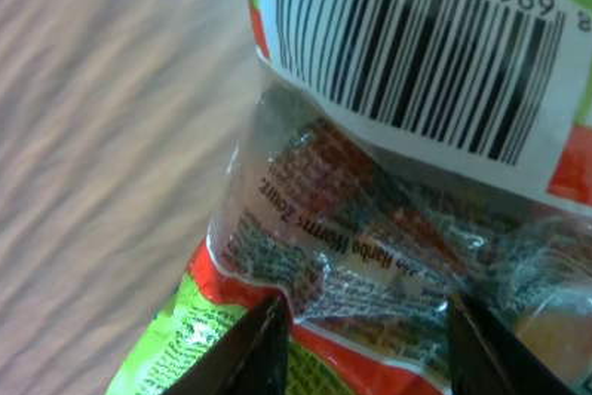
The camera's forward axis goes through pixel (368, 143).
(1) Using a camera-centered coordinate system with x forward, y right, z down, where is the green packet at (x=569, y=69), in inches?
Solution: 3.1, 1.3, -0.5
(2) What move, in inches along the camera axes (x forward, y right, z down), would bring the gripper's fingertips exactly to the white label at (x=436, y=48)?
Solution: -0.6, 0.5, -2.0
